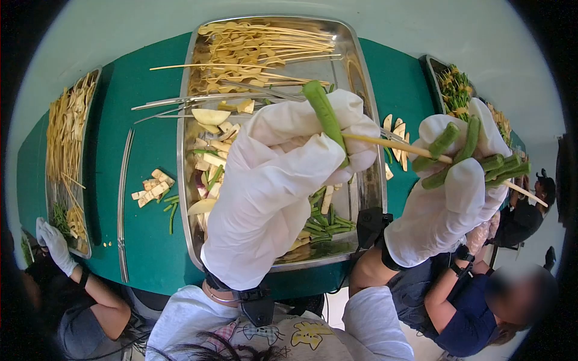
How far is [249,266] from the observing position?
0.413 ft

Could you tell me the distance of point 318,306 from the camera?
44.8 cm

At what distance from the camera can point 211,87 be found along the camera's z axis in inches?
11.26

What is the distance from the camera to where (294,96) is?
0.950ft

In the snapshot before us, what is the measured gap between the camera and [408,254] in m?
0.142

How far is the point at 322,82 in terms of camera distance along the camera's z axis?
0.326 metres

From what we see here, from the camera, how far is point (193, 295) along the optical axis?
21.9 cm
